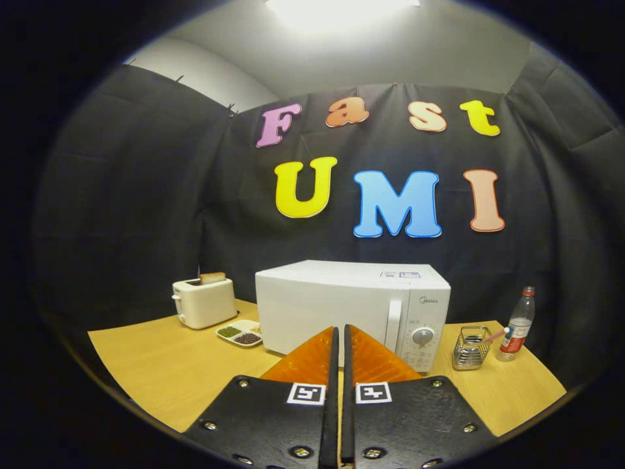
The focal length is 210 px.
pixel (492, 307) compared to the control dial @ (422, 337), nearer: control dial @ (422, 337)
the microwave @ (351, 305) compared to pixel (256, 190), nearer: microwave @ (351, 305)
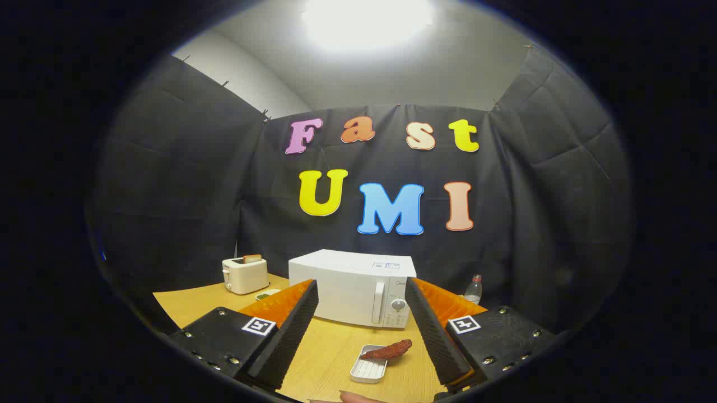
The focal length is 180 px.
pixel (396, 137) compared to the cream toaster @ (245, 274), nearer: cream toaster @ (245, 274)
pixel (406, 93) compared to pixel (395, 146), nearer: pixel (395, 146)
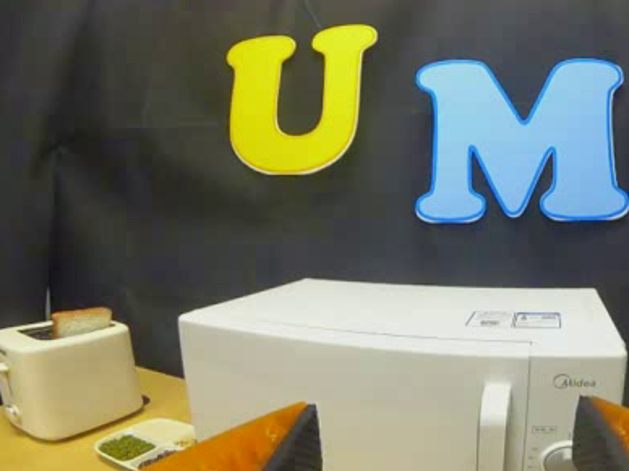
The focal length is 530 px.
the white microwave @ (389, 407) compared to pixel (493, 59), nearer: white microwave @ (389, 407)
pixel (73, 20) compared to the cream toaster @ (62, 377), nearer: cream toaster @ (62, 377)
